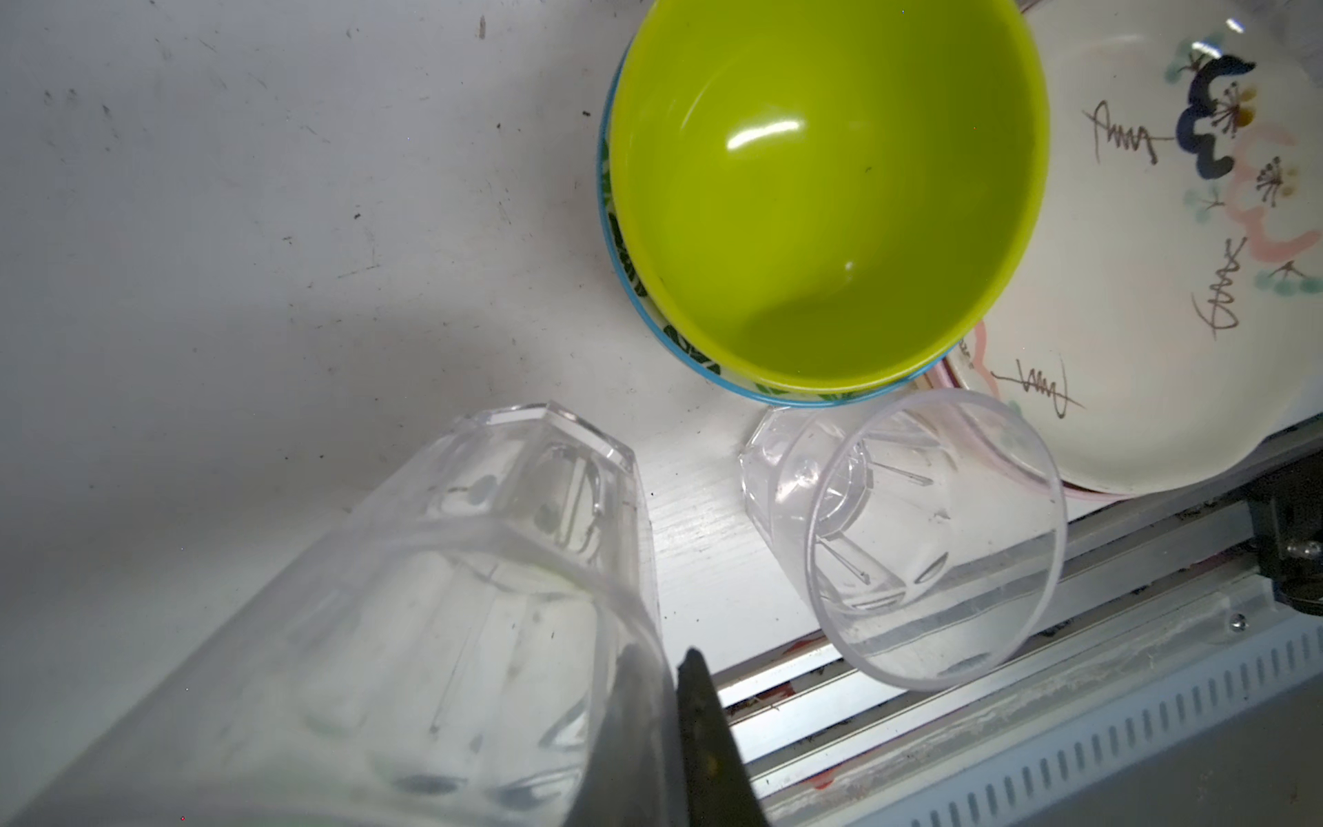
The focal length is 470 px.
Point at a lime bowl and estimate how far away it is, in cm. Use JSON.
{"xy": [824, 153], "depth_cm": 14.9}
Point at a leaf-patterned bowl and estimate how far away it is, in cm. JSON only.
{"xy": [714, 371], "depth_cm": 12.8}
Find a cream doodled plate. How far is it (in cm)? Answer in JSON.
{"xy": [1146, 340], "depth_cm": 21.3}
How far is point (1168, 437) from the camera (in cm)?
20.9
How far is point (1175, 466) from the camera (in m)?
0.204
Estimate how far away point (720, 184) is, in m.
0.148
